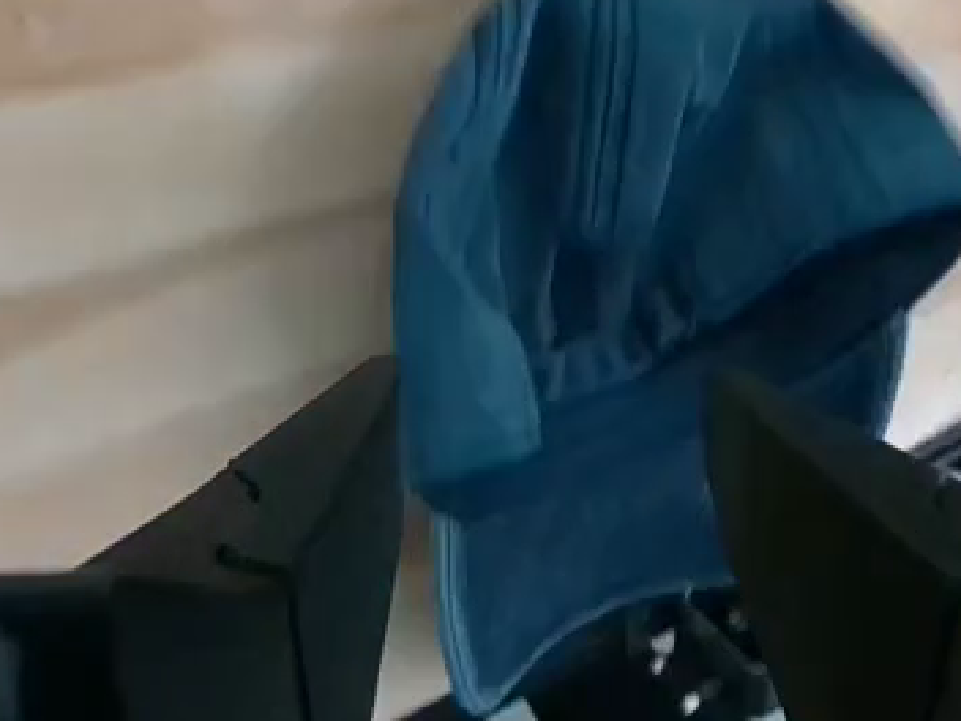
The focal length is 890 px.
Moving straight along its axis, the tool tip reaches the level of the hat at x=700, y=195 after 163mm.
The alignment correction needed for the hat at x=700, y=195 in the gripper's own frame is 55mm right and 22mm down.
